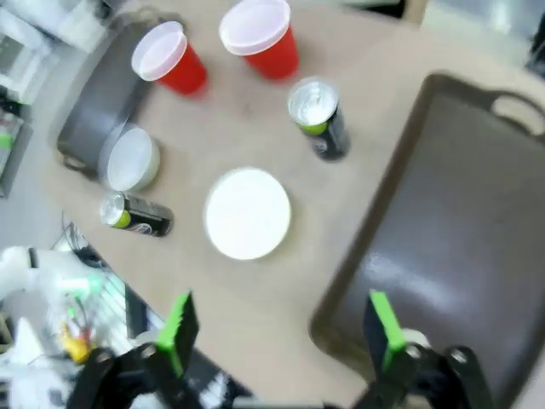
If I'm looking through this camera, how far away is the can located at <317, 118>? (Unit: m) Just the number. 0.294
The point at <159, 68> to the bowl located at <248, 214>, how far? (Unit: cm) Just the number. 24.9
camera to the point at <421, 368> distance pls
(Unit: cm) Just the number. 8.5
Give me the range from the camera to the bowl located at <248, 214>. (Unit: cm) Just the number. 39.2
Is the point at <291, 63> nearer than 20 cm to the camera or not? No.
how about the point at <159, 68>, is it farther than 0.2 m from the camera Yes.
